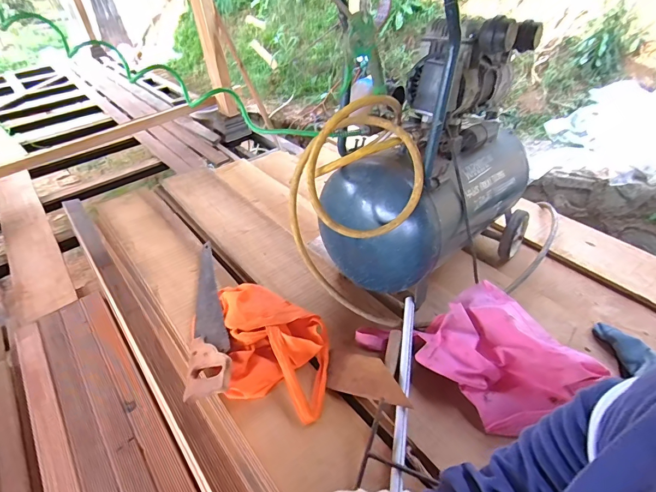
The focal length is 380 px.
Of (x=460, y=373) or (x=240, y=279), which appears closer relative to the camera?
(x=460, y=373)

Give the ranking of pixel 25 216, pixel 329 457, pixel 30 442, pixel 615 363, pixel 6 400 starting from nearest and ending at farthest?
1. pixel 329 457
2. pixel 615 363
3. pixel 30 442
4. pixel 6 400
5. pixel 25 216

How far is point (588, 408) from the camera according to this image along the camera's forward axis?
1.243ft

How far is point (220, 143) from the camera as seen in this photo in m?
2.56

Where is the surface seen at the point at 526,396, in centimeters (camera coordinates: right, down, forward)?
(34.5, 26.2, 67.3)

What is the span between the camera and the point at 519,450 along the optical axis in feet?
1.33

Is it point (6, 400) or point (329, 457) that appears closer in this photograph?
point (329, 457)

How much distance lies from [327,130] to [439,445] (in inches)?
22.38

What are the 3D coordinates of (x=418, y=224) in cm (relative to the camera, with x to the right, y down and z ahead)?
(16.8, -4.1, 71.2)

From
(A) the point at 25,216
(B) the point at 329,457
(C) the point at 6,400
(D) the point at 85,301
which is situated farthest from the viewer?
(A) the point at 25,216

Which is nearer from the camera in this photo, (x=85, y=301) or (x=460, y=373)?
(x=460, y=373)

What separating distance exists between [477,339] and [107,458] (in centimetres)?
92.8

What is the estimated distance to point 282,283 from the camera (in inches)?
38.67

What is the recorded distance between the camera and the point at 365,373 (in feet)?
2.46

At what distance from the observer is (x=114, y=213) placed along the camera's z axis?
1.25 metres

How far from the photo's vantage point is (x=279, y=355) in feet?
2.52

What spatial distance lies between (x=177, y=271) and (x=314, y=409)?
569mm

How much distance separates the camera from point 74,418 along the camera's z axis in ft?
3.38

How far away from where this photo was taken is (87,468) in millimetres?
937

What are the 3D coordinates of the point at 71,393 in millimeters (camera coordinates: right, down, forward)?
(-737, 423, 1090)

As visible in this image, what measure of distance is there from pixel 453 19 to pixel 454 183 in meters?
0.32

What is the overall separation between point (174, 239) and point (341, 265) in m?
0.58

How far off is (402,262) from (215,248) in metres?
0.61
